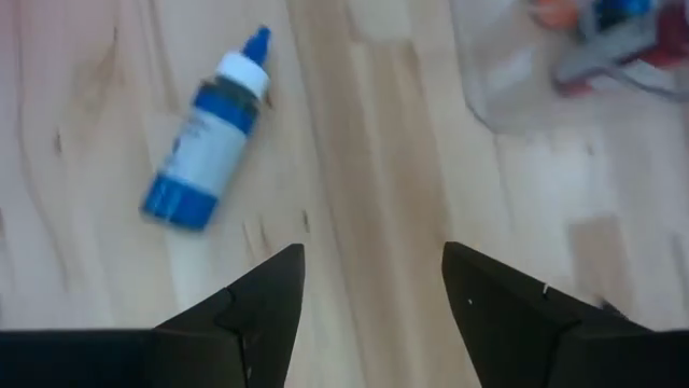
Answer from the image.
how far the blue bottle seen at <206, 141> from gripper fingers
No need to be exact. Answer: roughly 11 cm
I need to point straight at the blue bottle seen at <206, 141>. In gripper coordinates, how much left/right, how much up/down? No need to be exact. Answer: left 8 cm; up 2 cm
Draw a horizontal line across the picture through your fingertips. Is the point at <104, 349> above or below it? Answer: below
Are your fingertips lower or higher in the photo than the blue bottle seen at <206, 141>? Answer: lower
